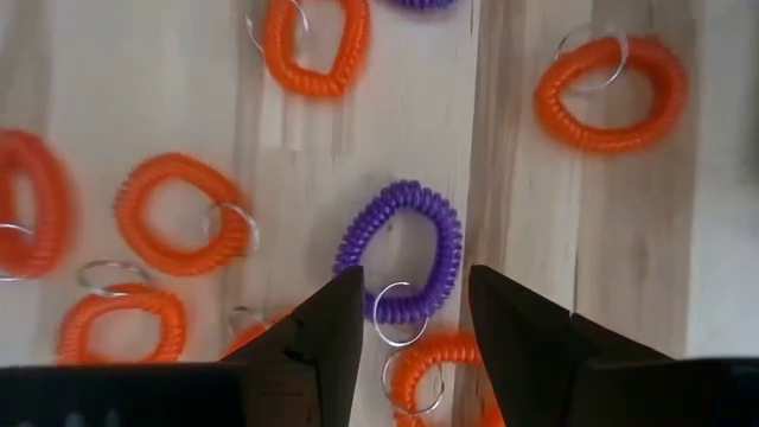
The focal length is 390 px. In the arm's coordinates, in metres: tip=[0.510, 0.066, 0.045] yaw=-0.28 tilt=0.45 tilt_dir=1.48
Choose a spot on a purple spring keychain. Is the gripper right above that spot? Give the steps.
Purple spring keychain: pixel (412, 308)
Going straight down, the gripper lands at: (423, 269)
Error right in the image ≈ -0.005 m
Error up in the image ≈ -0.015 m
Image right, in the arm's axes = (cos(yaw), sin(yaw)) = (cos(-0.28), sin(-0.28)) = (0.961, -0.276)
Image up, in the arm's axes = (-sin(yaw), cos(yaw)) = (0.276, 0.961)
Move = error right × image right + error up × image up = -0.005 × (0.961, -0.276) + (-0.015) × (0.276, 0.961) = (-0.009, -0.013) m
Target = tip + move = (0.510, 0.066) + (-0.009, -0.013) = (0.501, 0.053) m
Distance to move = √((-0.009)² + (-0.013)²) = 0.016 m
Lined up (within 0.02 m)? 0.016 < 0.02, so yes
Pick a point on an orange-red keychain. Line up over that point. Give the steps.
Orange-red keychain: pixel (30, 259)
Going straight down, the gripper lands at: (423, 269)
Error right in the image ≈ -0.167 m
Error up in the image ≈ 0.004 m
Image right, in the arm's axes = (cos(yaw), sin(yaw)) = (cos(-0.28), sin(-0.28)) = (0.961, -0.276)
Image up, in the arm's axes = (-sin(yaw), cos(yaw)) = (0.276, 0.961)
Move = error right × image right + error up × image up = -0.167 × (0.961, -0.276) + 0.004 × (0.276, 0.961) = (-0.159, 0.050) m
Target = tip + move = (0.510, 0.066) + (-0.159, 0.050) = (0.351, 0.116) m
Distance to move = √((-0.159)² + 0.050²) = 0.167 m
Lined up before the move (within 0.02 m)? 0.167 ≥ 0.02, so no
